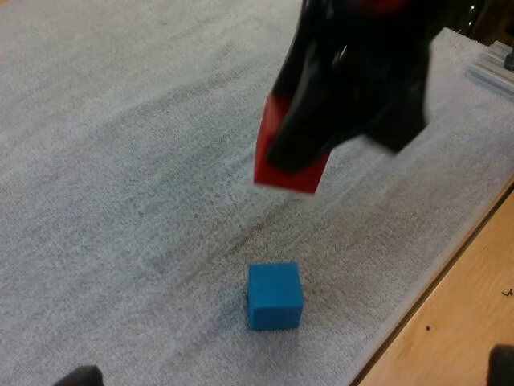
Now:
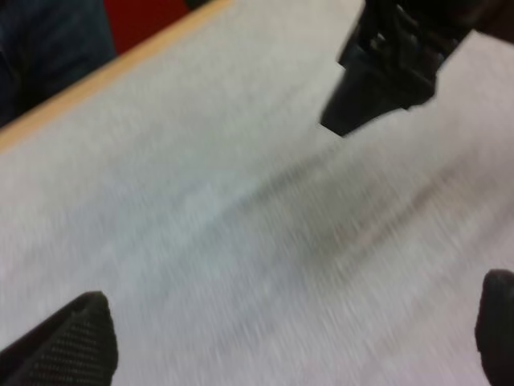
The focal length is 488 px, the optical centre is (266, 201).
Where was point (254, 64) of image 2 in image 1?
out of view
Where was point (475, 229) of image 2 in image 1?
hidden
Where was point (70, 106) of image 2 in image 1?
out of view
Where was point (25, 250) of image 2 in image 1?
out of view
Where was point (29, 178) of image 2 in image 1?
out of view
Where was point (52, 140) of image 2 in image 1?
out of view
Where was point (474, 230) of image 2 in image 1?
hidden
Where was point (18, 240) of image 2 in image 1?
out of view
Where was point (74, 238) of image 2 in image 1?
out of view
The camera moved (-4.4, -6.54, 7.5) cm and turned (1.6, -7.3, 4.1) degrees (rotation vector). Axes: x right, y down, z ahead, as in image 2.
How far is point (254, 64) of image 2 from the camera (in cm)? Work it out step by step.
In image 1: out of view, so can't triangulate
Depth by eye ~ 47.2 cm
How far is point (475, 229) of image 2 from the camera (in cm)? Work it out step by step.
In image 1: hidden, so can't triangulate
Depth by eye ~ 34.5 cm
